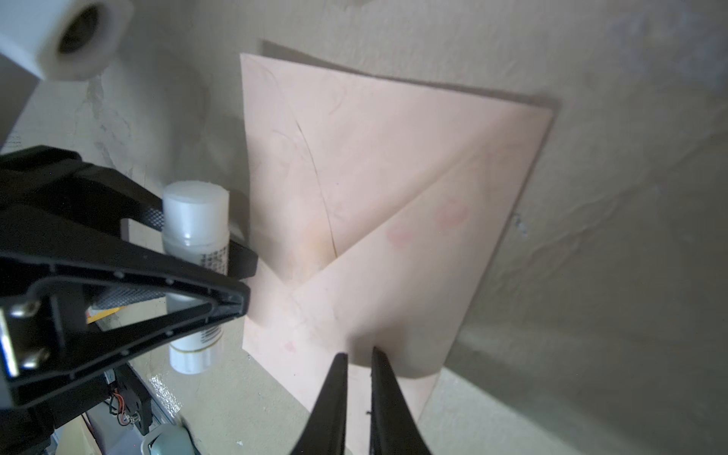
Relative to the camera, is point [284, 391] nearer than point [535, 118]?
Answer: no
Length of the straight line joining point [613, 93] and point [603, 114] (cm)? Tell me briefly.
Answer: Somewhere around 0.4 cm.
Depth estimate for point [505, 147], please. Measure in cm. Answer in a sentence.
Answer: That's 7.2 cm.
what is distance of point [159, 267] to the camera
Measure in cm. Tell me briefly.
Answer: Estimated at 9.5 cm.
